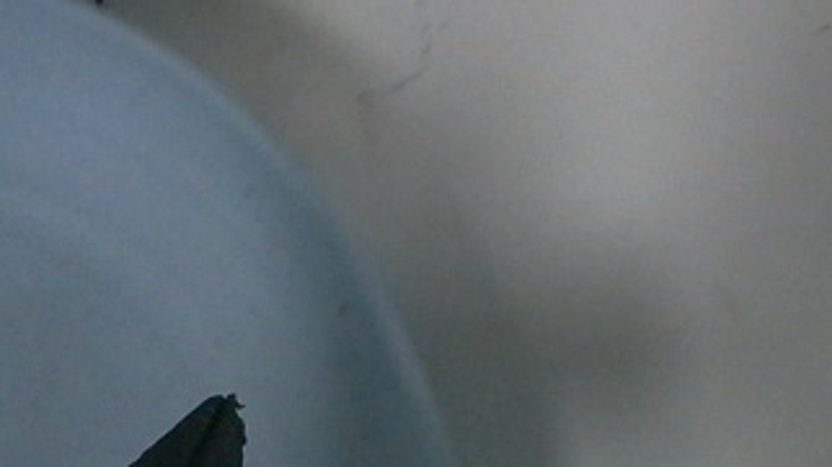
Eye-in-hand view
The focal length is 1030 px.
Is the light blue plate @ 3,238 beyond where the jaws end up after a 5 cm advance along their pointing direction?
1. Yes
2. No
1
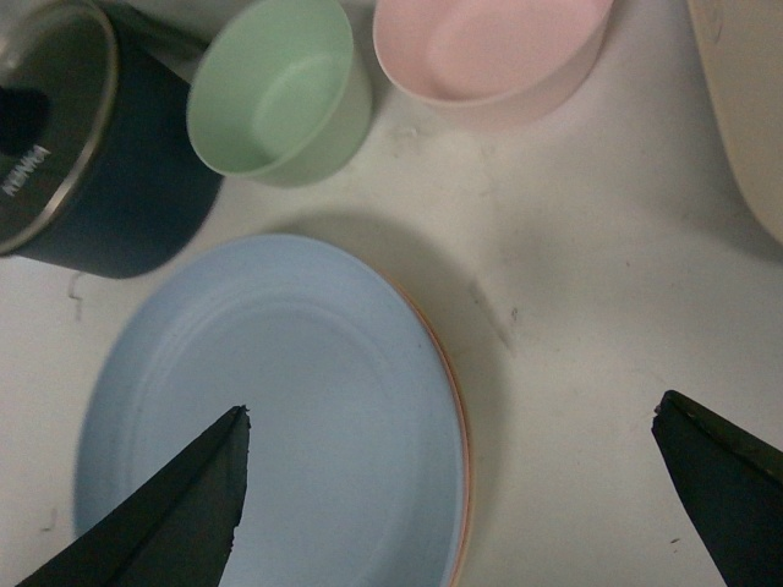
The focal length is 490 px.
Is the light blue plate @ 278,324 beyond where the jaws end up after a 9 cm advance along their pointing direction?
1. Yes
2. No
1
